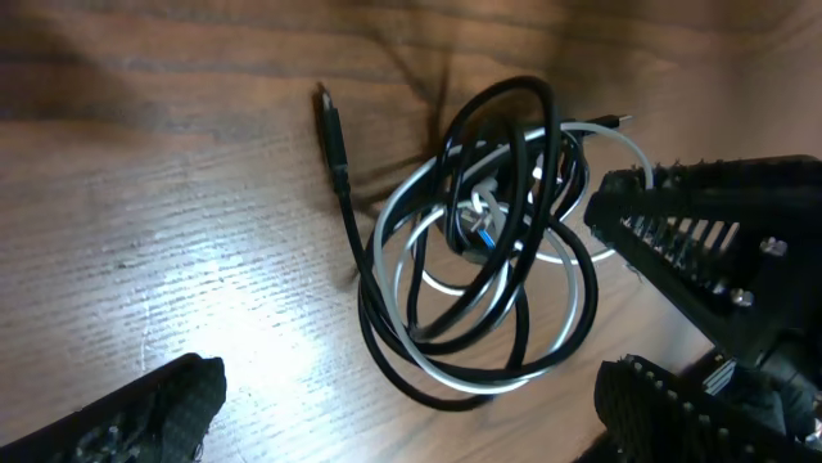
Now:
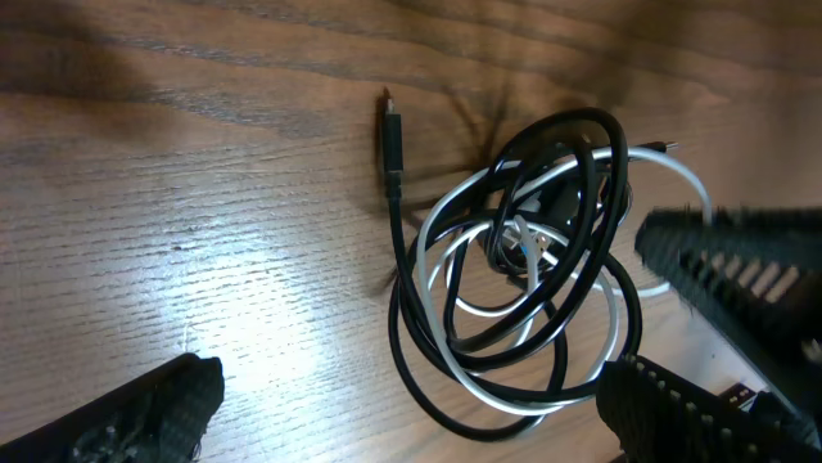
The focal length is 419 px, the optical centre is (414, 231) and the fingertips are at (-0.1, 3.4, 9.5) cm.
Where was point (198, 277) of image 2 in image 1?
[148, 293]
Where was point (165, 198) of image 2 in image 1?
[99, 217]
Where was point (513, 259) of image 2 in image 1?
[473, 240]
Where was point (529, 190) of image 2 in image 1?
[478, 170]
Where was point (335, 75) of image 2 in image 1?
[266, 74]
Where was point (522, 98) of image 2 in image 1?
[466, 80]
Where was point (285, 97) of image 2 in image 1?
[216, 101]
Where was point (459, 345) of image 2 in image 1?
[418, 334]
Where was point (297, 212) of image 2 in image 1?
[245, 217]
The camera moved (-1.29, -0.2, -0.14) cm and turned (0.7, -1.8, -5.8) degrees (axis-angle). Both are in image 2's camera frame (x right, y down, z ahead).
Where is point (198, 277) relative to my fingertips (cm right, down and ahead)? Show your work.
Match in image 1: (148, 293)
Lens distortion: small
With the camera's turn undone = (148, 293) rotated by (-0.7, 1.8, 5.8) degrees = (161, 271)
Shift in x = 161 − 198 = -37 px
Pixels from centre = 161 − 414 = -253 px
Depth = (focal length × move right − pixels from centre × move ahead) ÷ shift = (419 × (-1.29) − (-253) × (-0.14)) ÷ (-37) = (-540.51 − 35.42) ÷ (-37) = -575.93 ÷ (-37) = 15.6 cm
Right of the camera = (x − centre x) × depth ÷ focal length = (198 − 414) × 15.6 ÷ 419 = -8.0 cm
Down from the camera = (y − centre y) × depth ÷ focal length = (277 − 231) × 15.6 ÷ 419 = 1.7 cm
From the fingertips = (right, down, depth) − fingertips = (-8.0, 1.7, 15.6) − (-0.1, 3.4, 9.5) = (-7.9, -1.7, 6.1) cm
Would the fingertips close on that exact spot? no
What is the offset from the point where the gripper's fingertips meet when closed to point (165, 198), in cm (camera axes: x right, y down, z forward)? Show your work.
Match in image 1: (99, 217)
Lens distortion: small
With the camera's turn undone = (99, 217) rotated by (-0.7, 1.8, 5.8) degrees = (122, 192)
Shift in x = 122 − 165 = -43 px
Pixels from centre = 122 − 414 = -292 px
Depth = (focal length × move right − pixels from centre × move ahead) ÷ shift = (419 × (-1.29) − (-292) × (-0.14)) ÷ (-43) = (-540.51 − 40.88) ÷ (-43) = -581.39 ÷ (-43) = 13.5 cm
Right of the camera = (x − centre x) × depth ÷ focal length = (165 − 414) × 13.5 ÷ 419 = -8.0 cm
Down from the camera = (y − centre y) × depth ÷ focal length = (198 − 231) × 13.5 ÷ 419 = -1.1 cm
From the fingertips = (right, down, depth) − fingertips = (-8.0, -1.1, 13.5) − (-0.1, 3.4, 9.5) = (-7.9, -4.5, 4.0) cm
Would the fingertips close on that exact spot? no
